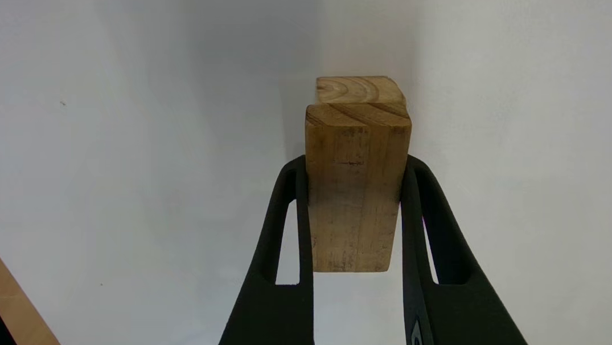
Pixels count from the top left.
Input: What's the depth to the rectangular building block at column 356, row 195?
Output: About 12.3 cm.
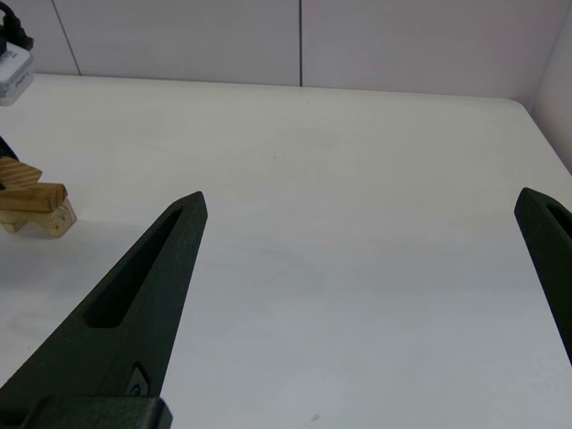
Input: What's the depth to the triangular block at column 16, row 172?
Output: About 42.0 cm.
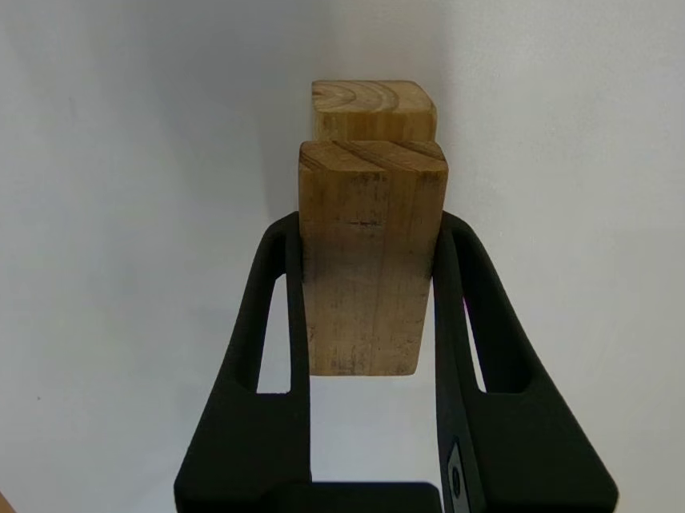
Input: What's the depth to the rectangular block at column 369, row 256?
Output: About 12.0 cm.
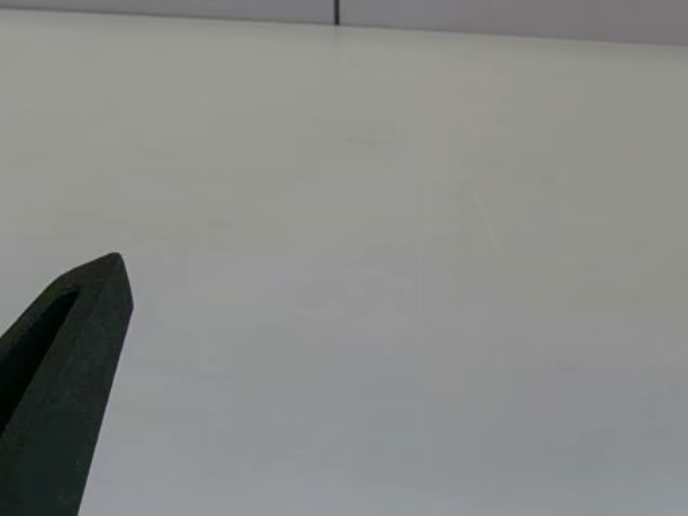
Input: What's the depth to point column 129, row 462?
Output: About 38.3 cm.
